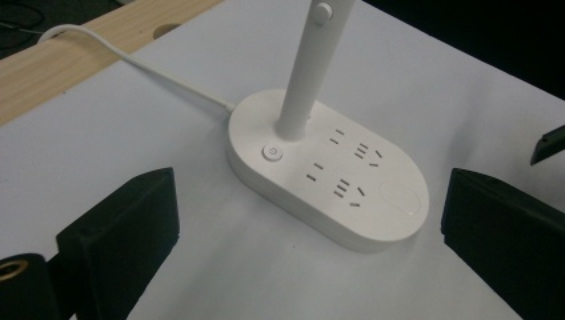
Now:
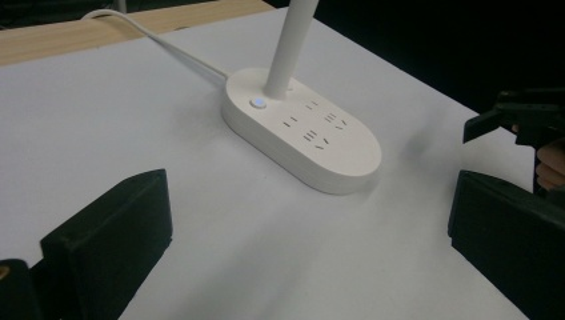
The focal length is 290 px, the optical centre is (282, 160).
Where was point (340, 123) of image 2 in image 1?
[374, 156]
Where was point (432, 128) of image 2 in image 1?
[476, 119]
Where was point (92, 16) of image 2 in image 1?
[50, 36]
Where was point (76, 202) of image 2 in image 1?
out of view
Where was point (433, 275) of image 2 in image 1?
out of view
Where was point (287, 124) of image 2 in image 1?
[311, 177]
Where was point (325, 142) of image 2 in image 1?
[360, 193]
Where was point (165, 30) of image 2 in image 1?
[143, 37]
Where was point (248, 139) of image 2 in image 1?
[266, 196]
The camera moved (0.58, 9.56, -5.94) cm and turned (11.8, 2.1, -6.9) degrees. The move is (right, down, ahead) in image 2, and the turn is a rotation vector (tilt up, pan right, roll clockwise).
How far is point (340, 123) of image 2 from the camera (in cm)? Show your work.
In image 1: (374, 156)
Lens distortion: small
Corrected for the turn = (374, 156) rotated by (-11.8, -2.1, 6.9) degrees = (361, 227)
Disparity in y = 227 - 123 = 104 px
Pixels from centre = 227 - 160 = 67 px
Depth = (focal length * move down - pixels from centre * move ahead) / disparity = (290 * 9.56 - 67 * (-5.94)) / 104 = (2772.4 - (-397.98)) / 104 = 3170.38 / 104 = 30.5 cm
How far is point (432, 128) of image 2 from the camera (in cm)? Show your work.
In image 1: (476, 119)
Lens distortion: small
Corrected for the turn = (476, 119) rotated by (-11.8, -2.1, 6.9) degrees = (461, 202)
Disparity in y = 202 - 128 = 74 px
Pixels from centre = 202 - 160 = 42 px
Depth = (focal length * move down - pixels from centre * move ahead) / disparity = (290 * 9.56 - 42 * (-5.94)) / 74 = (2772.4 - (-249.48)) / 74 = 3021.88 / 74 = 40.8 cm
